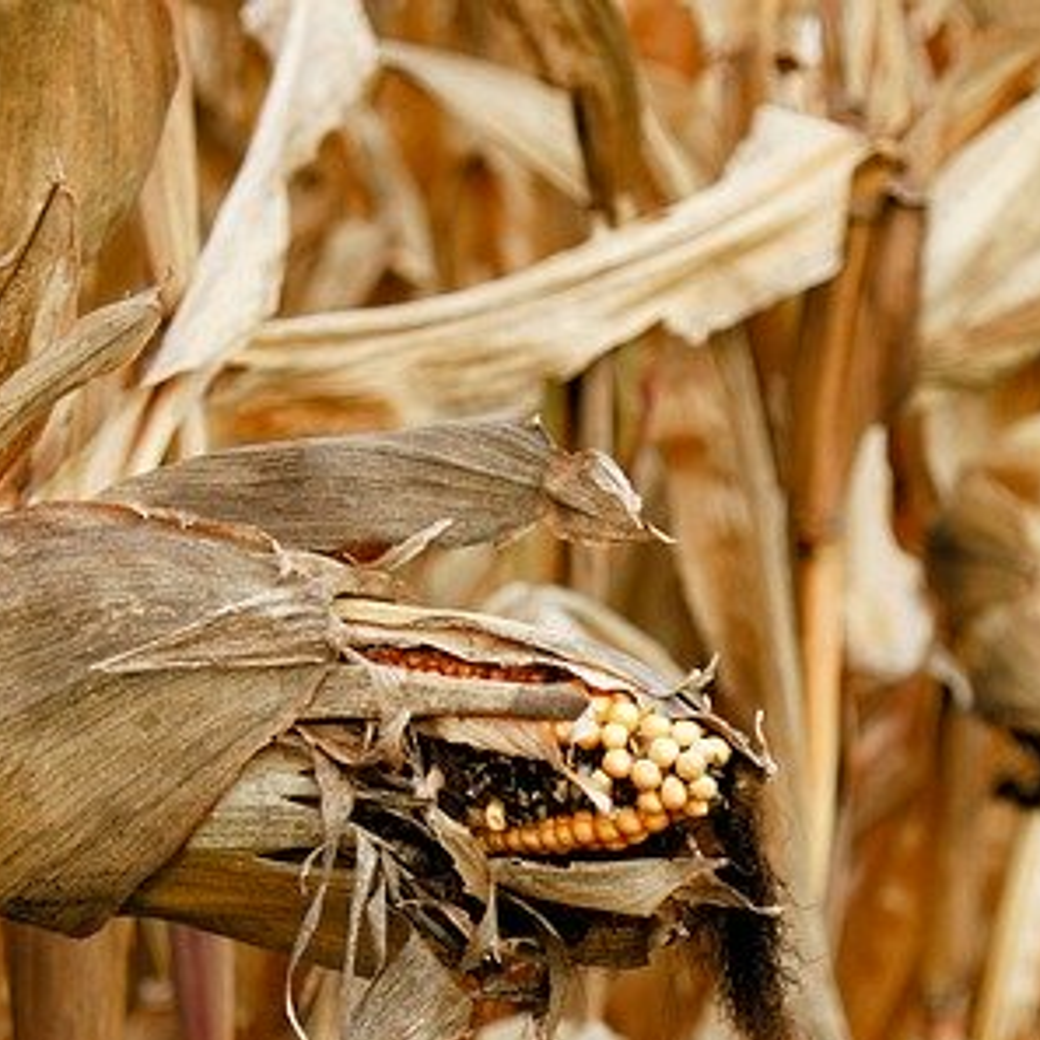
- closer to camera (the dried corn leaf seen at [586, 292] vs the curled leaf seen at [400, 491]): curled leaf
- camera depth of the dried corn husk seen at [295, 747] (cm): 82.4
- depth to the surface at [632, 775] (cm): 82.0
